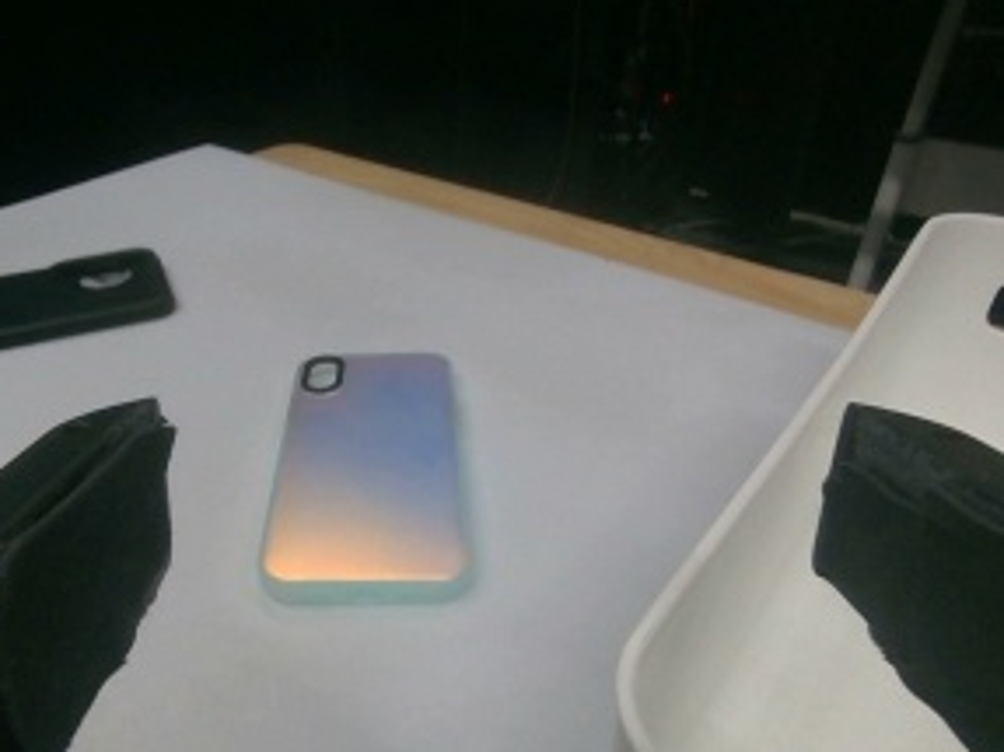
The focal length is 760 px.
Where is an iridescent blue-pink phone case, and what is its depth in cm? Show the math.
Location: (376, 466)
Edge pixels: (274, 479), (463, 479)
Apparent span = 463 − 274 = 189 px
Real span ≈ 7.3 cm
Distance from the camera = focal length × real span ÷ apparent span = 760 × 7.3 ÷ 189 = 29.4 cm
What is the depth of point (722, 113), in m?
1.88
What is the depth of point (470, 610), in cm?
25.3
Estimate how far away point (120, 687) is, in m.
0.23
